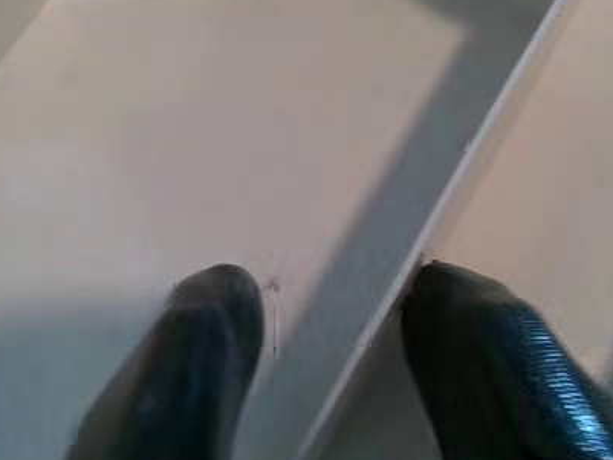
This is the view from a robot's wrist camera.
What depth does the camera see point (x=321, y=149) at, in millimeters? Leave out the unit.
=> 134
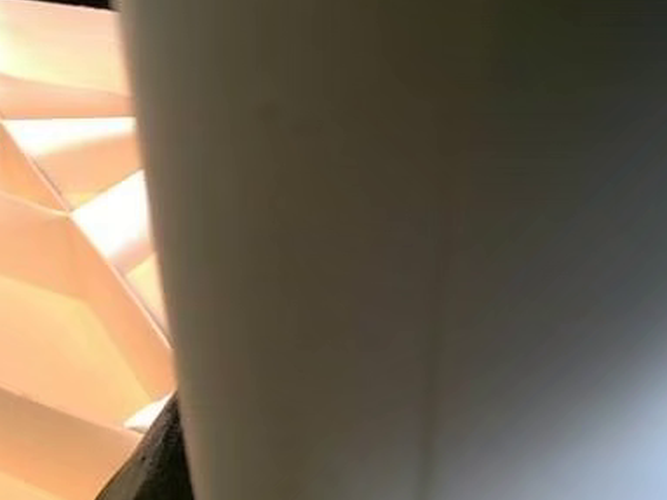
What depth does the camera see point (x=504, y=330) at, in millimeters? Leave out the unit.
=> 47
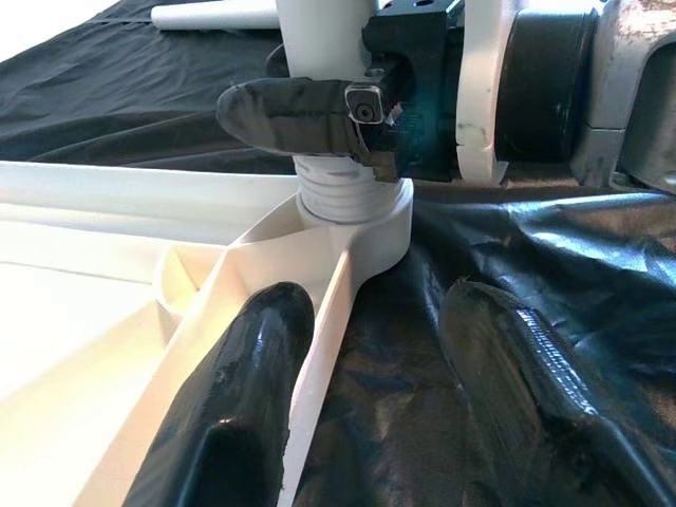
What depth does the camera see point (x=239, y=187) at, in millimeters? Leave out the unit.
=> 199
